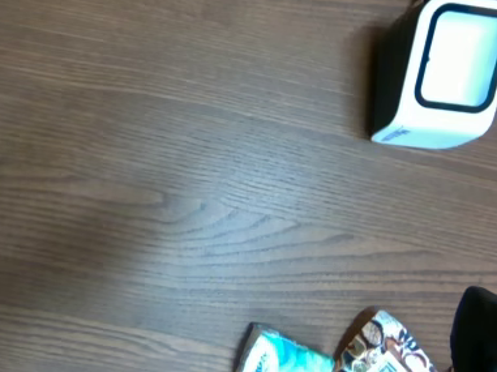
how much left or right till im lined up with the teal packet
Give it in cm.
Right: 8.2 cm
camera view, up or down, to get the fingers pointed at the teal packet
Down
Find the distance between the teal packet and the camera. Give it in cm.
36.1 cm
